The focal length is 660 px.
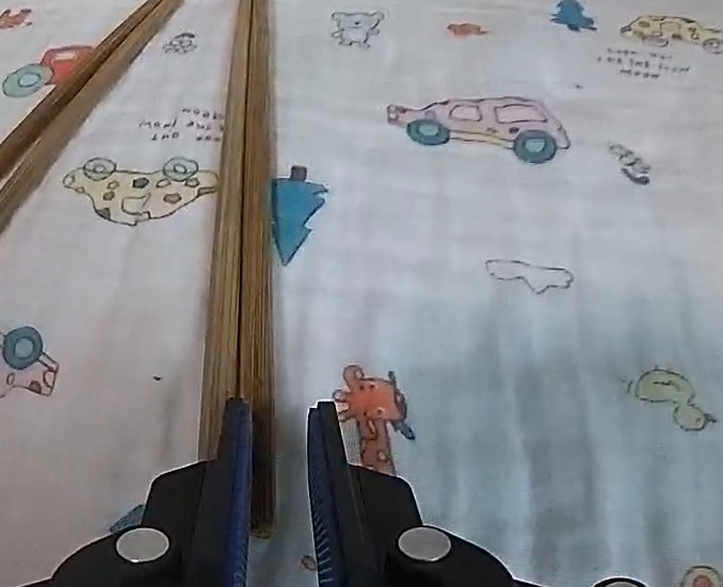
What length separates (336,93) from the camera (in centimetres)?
20.9

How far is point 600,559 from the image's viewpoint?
119 millimetres

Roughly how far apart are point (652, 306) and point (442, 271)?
55mm

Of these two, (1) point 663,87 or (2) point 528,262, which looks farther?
(1) point 663,87

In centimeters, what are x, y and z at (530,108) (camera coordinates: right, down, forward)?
(5.6, -5.9, 20.2)

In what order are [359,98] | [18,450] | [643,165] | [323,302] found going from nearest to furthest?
[18,450], [323,302], [643,165], [359,98]

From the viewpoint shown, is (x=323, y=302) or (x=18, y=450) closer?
(x=18, y=450)

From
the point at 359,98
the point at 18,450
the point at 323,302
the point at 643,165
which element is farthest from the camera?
the point at 359,98

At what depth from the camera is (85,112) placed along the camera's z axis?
0.678 feet

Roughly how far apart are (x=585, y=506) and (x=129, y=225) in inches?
5.39

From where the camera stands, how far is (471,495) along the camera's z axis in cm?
12.9

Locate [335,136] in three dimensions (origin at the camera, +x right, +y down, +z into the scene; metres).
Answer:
(-0.007, -0.047, 0.196)

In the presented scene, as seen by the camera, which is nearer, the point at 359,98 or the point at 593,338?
the point at 593,338

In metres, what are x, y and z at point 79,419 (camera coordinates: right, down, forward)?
(-0.064, 0.030, 0.139)

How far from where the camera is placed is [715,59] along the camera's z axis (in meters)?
0.223

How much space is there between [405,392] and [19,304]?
0.338 ft

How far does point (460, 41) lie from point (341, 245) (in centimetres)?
10.7

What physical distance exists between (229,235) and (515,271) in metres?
0.074

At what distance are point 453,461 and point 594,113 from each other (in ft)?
0.420

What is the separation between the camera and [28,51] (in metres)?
0.239

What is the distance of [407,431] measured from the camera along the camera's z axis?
0.139 meters

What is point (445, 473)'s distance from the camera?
0.133 m

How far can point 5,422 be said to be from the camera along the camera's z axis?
13.8cm
